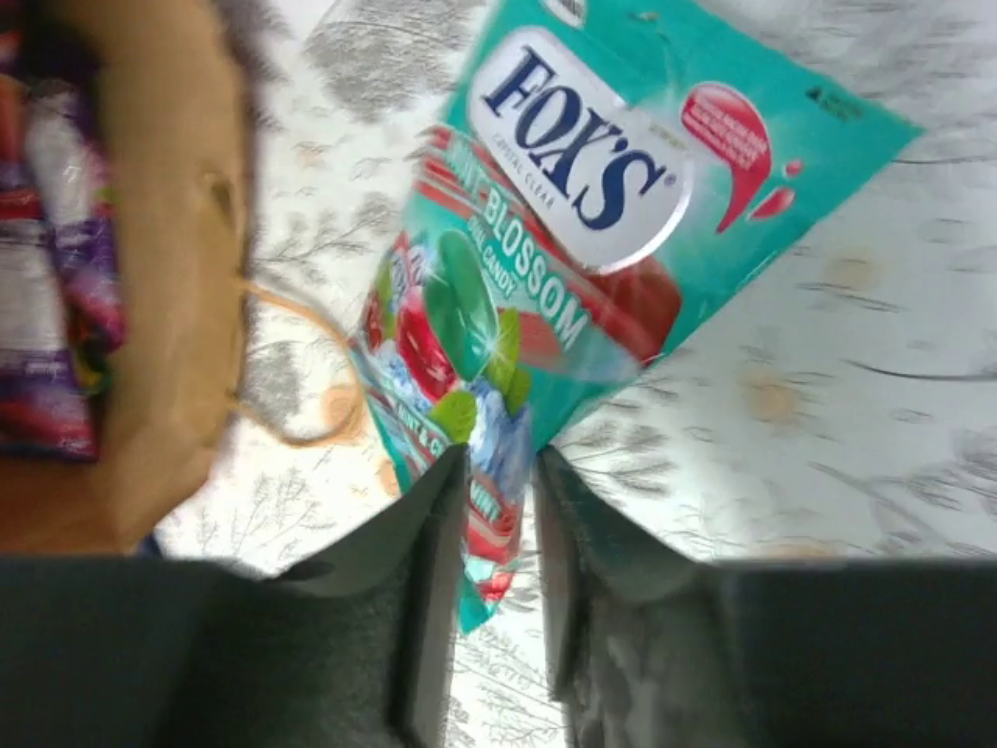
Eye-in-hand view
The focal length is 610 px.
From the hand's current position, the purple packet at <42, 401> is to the left.
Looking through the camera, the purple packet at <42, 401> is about 37.7cm away.
